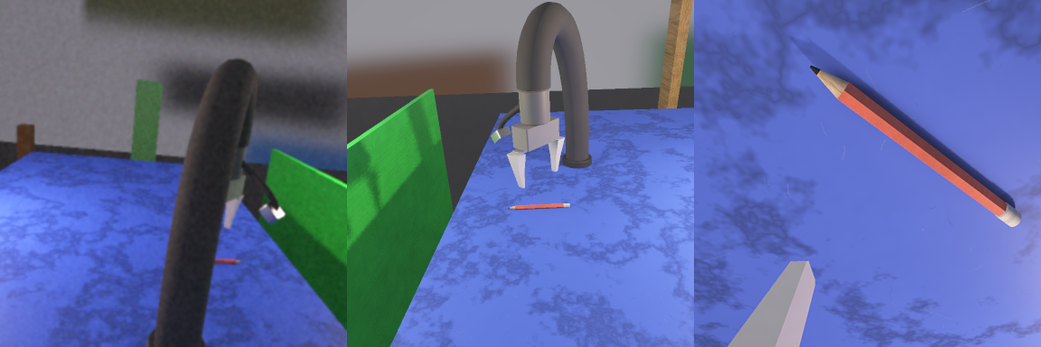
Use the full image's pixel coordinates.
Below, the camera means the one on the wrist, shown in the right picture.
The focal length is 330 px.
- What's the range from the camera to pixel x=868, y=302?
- 11.0 inches
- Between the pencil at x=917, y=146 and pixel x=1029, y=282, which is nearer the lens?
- the pencil at x=917, y=146
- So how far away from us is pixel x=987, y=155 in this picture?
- 7.0 inches
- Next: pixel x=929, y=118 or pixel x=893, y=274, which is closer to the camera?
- pixel x=929, y=118
